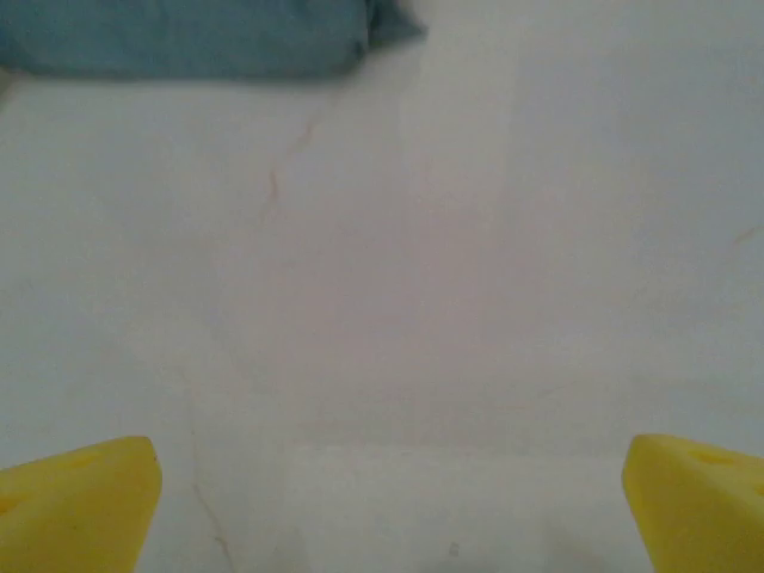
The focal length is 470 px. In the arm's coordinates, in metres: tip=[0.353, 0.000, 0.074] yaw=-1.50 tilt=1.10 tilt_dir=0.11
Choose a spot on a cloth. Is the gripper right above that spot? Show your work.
Cloth: at (88, 38)
Spot straight below the gripper: (405, 511)
Error right in the picture: about -0.165 m
Error up in the picture: about 0.236 m
Picture right, in the arm's axes = (cos(yaw), sin(yaw)) = (cos(-1.50), sin(-1.50)) = (0.071, -0.997)
Picture up, in the arm's axes = (-sin(yaw), cos(yaw)) = (0.997, 0.071)
Move = error right * picture right + error up * picture up = -0.165 * (0.071, -0.997) + 0.236 * (0.997, 0.071) = (0.224, 0.181) m
Target = tip + move = (0.353, 0.000) + (0.224, 0.181) = (0.577, 0.181) m
Length of the move = sqrt(0.224^2 + 0.181^2) = 0.288 m
Lined up (within 0.02 m)? 0.288 >= 0.02, so no
